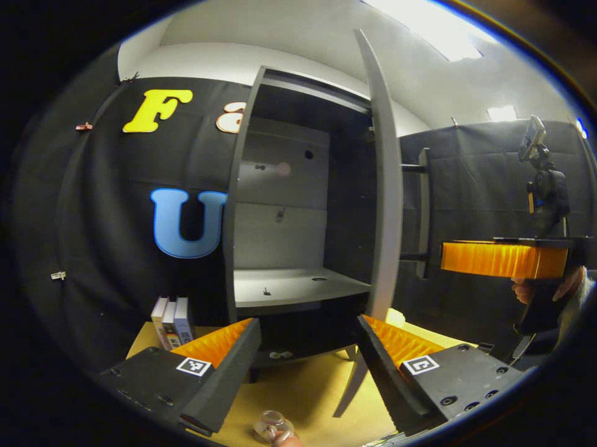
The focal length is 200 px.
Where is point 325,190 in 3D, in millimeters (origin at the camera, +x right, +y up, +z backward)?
(106, 146, -766)

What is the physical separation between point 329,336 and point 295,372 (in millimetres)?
186

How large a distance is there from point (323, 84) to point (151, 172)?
0.740 metres

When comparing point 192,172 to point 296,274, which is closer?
point 296,274

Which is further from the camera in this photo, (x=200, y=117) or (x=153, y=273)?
(x=200, y=117)

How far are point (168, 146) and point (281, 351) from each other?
956mm

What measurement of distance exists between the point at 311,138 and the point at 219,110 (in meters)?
0.519

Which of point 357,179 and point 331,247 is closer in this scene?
point 357,179

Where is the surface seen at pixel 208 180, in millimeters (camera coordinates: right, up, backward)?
(-375, 201, -752)

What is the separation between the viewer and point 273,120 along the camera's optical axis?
67.5 cm

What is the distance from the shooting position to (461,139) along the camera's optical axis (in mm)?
856

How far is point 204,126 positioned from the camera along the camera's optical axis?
0.747 metres

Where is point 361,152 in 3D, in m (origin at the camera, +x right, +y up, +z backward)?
(0.199, 0.258, -0.574)

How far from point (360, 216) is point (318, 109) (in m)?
0.416

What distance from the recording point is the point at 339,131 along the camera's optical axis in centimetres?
70.1

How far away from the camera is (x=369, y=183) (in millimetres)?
538

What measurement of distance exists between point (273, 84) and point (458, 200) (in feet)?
3.815

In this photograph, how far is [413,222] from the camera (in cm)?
112.1

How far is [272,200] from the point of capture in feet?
2.236

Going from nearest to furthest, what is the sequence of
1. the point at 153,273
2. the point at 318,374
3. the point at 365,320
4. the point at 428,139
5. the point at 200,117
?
the point at 365,320
the point at 318,374
the point at 153,273
the point at 200,117
the point at 428,139

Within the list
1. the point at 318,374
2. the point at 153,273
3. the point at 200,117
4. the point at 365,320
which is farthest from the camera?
the point at 200,117

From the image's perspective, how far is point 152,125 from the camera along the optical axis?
615mm

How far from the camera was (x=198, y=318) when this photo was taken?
0.713 m
